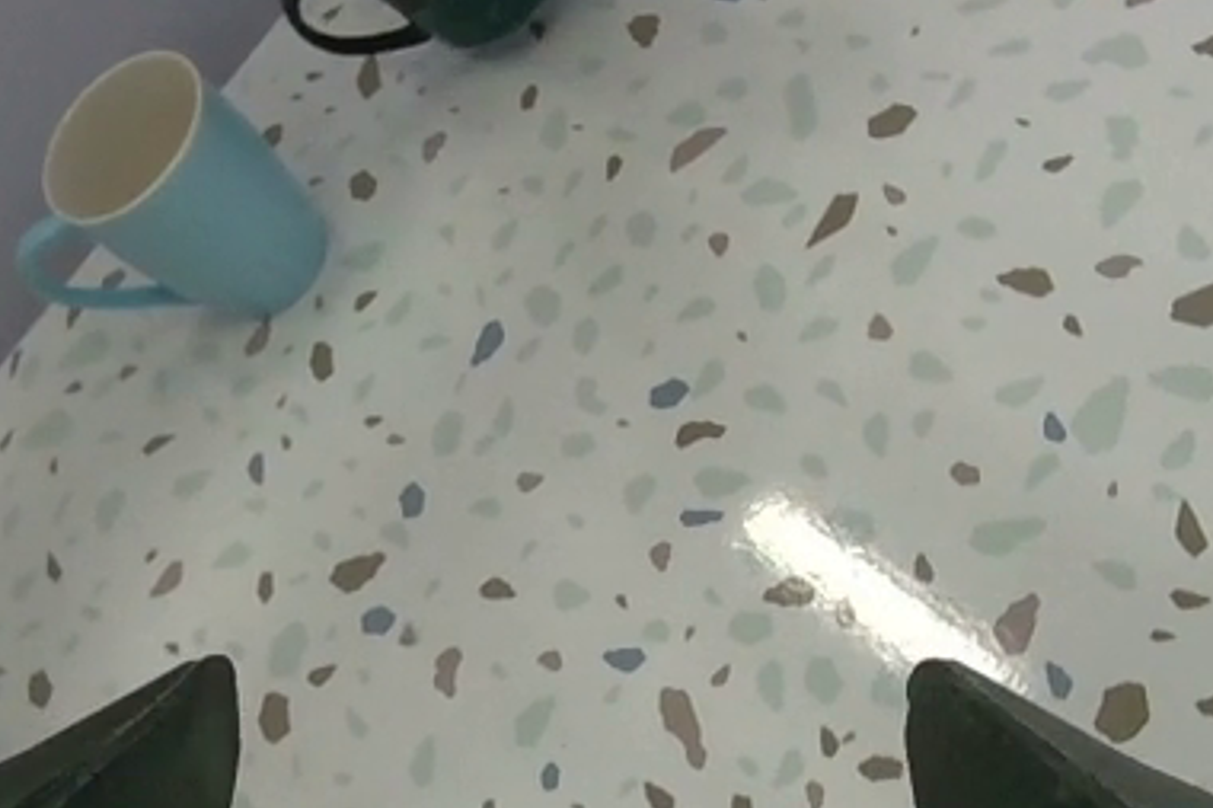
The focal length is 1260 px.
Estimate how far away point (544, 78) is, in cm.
56.3
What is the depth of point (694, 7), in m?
0.540
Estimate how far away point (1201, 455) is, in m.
0.389
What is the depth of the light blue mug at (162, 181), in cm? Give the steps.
Real span ≈ 10.8 cm
Endpoints: (42, 176), (304, 187)
Span in the image = √((304 - 42)² + (187 - 176)²) = 262 px
Distance = focal length × real span / span in the image = 1260 × 10.8 / 262 = 51.9 cm
